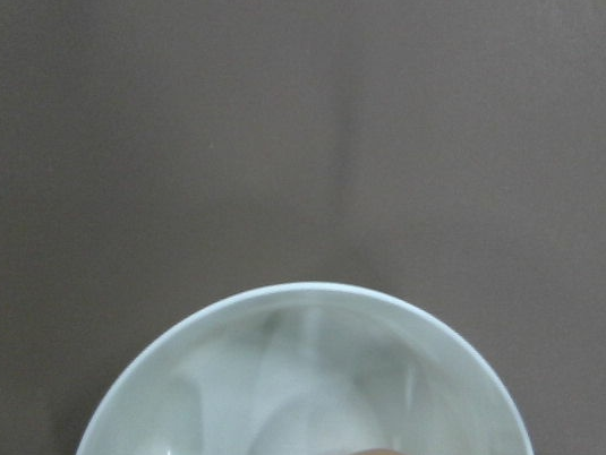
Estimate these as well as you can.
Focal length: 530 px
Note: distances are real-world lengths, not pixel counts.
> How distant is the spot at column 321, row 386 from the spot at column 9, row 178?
12.3 cm
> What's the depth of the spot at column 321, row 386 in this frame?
17.6 cm
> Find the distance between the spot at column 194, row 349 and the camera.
16.9 cm
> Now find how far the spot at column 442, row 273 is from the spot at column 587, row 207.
5.8 cm
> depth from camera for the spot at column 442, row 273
18.3 cm
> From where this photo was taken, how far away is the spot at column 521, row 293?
18.4 cm
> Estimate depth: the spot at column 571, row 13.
18.6 cm
